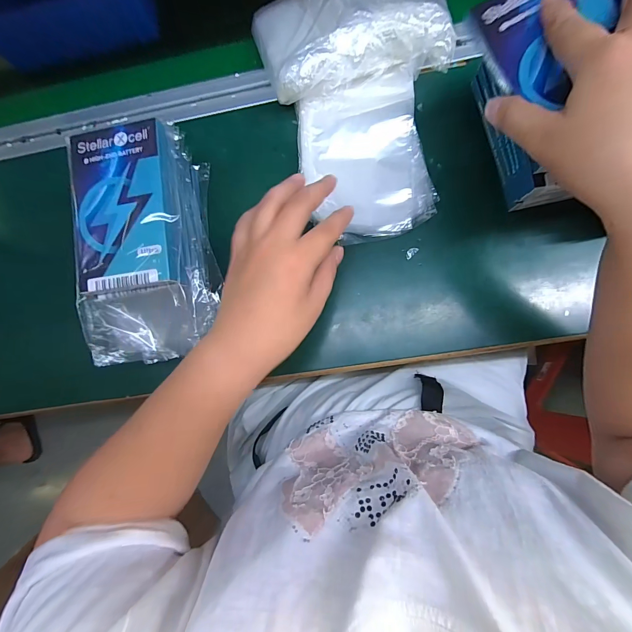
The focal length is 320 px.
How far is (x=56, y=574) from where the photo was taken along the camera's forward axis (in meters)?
0.19

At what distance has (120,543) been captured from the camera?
206 mm

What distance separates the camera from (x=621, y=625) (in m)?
0.13

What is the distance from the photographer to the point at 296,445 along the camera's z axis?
0.980ft

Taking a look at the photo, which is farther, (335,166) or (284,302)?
(335,166)

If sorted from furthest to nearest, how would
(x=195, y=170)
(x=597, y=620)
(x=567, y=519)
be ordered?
(x=195, y=170)
(x=567, y=519)
(x=597, y=620)

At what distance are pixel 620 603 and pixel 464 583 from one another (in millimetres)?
62

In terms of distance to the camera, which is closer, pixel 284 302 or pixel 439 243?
pixel 284 302

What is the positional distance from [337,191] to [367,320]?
13.3 centimetres

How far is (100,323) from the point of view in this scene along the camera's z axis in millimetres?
277

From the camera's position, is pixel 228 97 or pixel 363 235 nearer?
pixel 363 235

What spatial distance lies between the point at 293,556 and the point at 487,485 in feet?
0.42

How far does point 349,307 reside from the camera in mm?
316

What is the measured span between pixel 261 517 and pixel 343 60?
1.309 ft

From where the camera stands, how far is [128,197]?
25.2cm

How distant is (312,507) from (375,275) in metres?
0.21

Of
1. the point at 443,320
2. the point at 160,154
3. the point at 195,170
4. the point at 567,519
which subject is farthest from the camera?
the point at 195,170

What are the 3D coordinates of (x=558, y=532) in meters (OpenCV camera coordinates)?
(0.130, 0.116, 0.171)

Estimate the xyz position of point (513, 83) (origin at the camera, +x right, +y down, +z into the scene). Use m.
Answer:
(0.133, -0.158, 0.215)

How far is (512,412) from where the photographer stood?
470 mm

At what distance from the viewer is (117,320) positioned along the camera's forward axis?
28.5cm

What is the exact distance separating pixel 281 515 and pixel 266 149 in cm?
34.2

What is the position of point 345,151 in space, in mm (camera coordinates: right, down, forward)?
(30, -167, 322)
